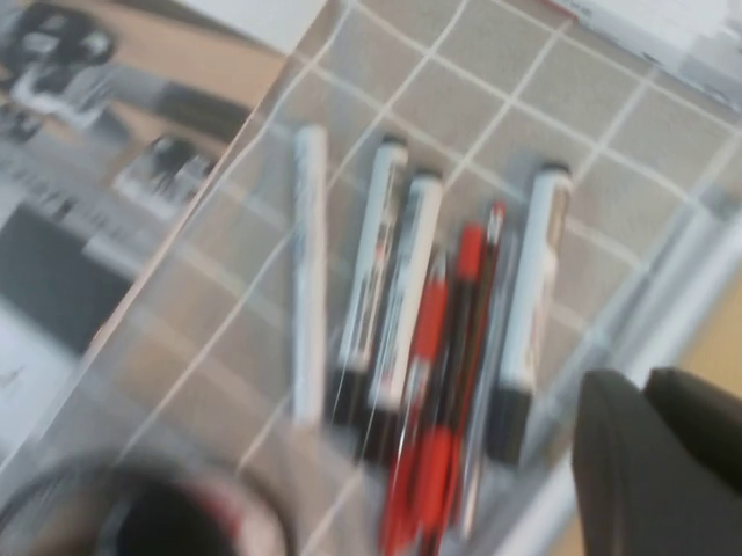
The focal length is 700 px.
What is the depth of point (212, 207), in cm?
34.6
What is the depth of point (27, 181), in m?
0.36
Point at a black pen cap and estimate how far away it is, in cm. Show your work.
Pixel: (508, 402)
Opposite edges: (497, 462), (513, 388)
Size in the image = √((513 − 497)² + (462 − 388)²) = 76 px
Real size ≈ 3.2 cm
Depth = focal length × real size / size in the image = 700 × 3.2 / 76 = 29.5 cm
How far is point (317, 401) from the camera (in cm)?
31.4
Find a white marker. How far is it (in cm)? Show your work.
Pixel: (310, 145)
Opposite edges: (310, 126), (310, 424)
Size in the image = 424 − 126 = 298 px
Real size ≈ 14.0 cm
Depth = focal length × real size / size in the image = 700 × 14.0 / 298 = 32.9 cm
